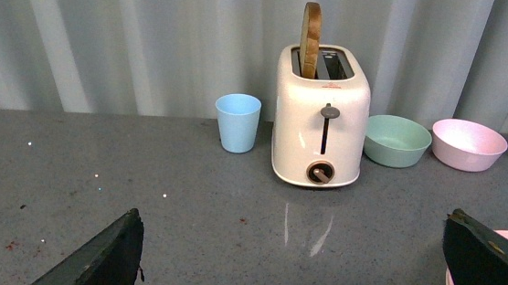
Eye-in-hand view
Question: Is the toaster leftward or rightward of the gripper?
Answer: right

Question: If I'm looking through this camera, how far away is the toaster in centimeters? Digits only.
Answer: 48.5

